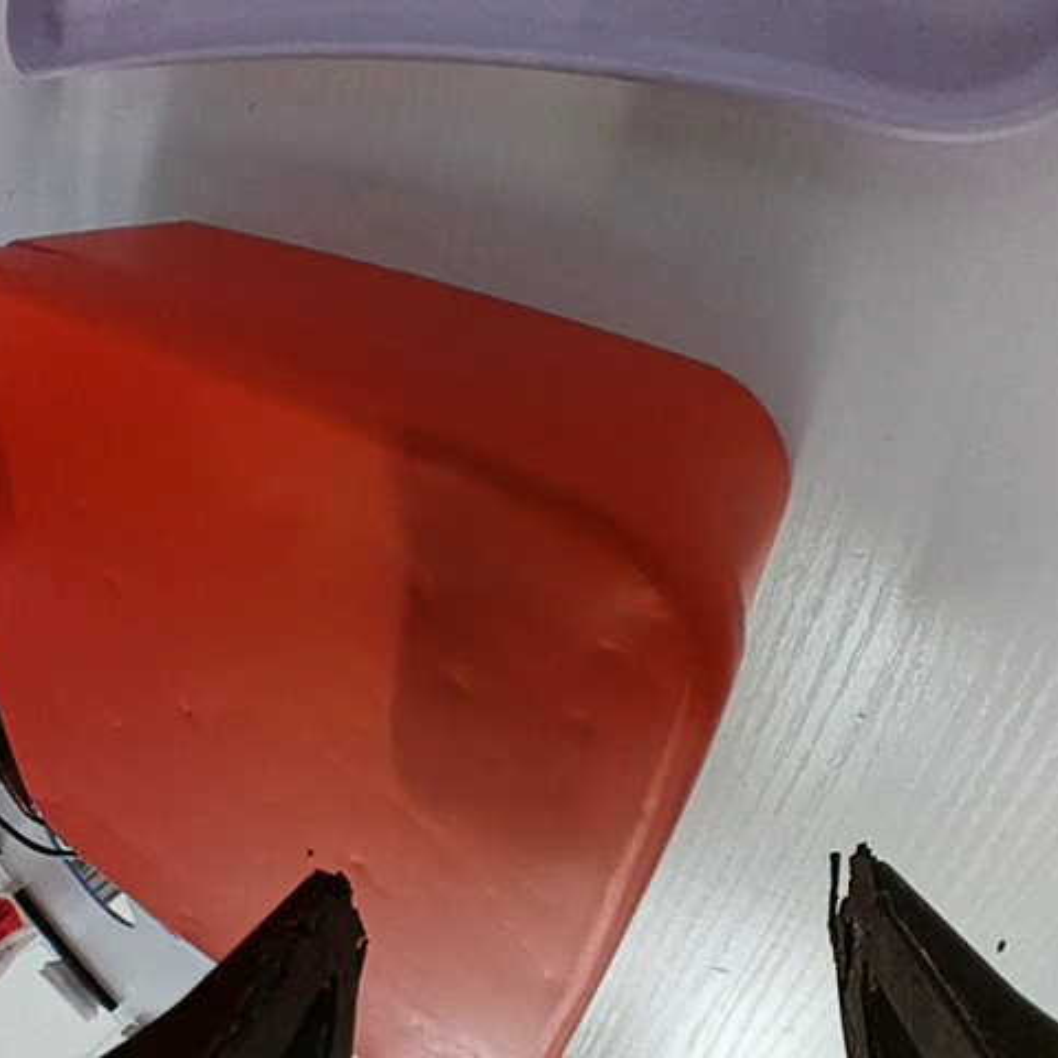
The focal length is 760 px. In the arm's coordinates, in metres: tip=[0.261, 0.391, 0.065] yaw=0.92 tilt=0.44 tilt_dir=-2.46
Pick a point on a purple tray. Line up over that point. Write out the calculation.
Purple tray: at (915, 67)
Spot straight below the gripper: (604, 899)
Offset right in the image ≈ 0.028 m
Offset up in the image ≈ 0.115 m
Image right, in the arm's axes = (cos(yaw), sin(yaw)) = (cos(0.92), sin(0.92)) = (0.606, 0.796)
Image up, in the arm's axes = (-sin(yaw), cos(yaw)) = (-0.796, 0.606)
Move = offset right × image right + offset up × image up = 0.028 × (0.606, 0.796) + 0.115 × (-0.796, 0.606) = (-0.075, 0.092) m
New position = tip + move = (0.261, 0.391) + (-0.075, 0.092) = (0.186, 0.483) m
Distance to move = √((-0.075)² + 0.092²) = 0.119 m
Lined up before moving (within 0.02 m)? 0.119 ≥ 0.02, so no
